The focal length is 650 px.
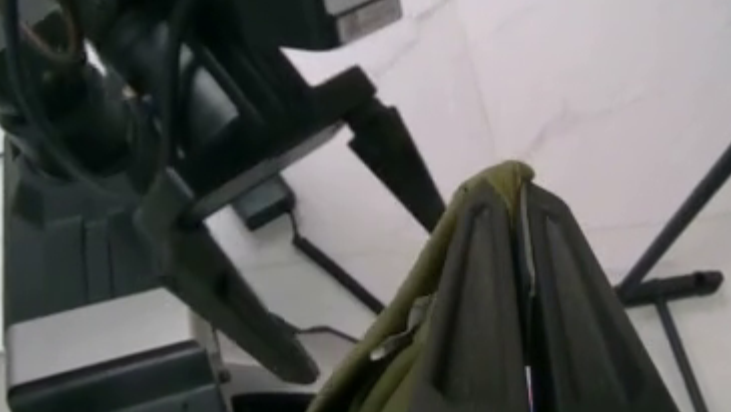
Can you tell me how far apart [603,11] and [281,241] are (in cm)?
94.0

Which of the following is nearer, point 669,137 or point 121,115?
point 121,115

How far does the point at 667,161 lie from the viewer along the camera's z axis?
4.221ft

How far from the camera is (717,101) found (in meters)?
1.371

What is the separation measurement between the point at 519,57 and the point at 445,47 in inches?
6.50

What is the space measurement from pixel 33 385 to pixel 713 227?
3.811ft

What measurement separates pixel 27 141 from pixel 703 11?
59.21 inches

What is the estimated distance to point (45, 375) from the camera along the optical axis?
1.715 ft

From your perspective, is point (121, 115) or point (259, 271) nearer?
point (121, 115)

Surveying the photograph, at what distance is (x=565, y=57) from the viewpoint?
1423 mm

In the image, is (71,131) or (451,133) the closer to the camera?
(71,131)

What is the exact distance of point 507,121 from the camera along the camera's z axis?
1.328m

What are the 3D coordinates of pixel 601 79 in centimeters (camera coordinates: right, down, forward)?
(52.2, -28.2, 139.4)

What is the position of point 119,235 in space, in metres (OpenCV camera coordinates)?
(-0.202, 0.025, 0.577)

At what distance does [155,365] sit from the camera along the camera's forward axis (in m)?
0.521

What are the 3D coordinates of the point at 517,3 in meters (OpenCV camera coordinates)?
(0.357, -0.475, 1.502)

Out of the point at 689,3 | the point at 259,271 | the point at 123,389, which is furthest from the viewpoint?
the point at 689,3

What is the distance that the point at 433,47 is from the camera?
1422 millimetres

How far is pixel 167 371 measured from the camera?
0.523m

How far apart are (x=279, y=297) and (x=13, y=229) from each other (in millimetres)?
566

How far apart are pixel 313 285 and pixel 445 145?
38.9cm

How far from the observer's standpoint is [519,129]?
131.7 cm

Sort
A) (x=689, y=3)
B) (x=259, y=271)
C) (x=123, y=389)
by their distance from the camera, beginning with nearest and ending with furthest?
(x=123, y=389)
(x=259, y=271)
(x=689, y=3)
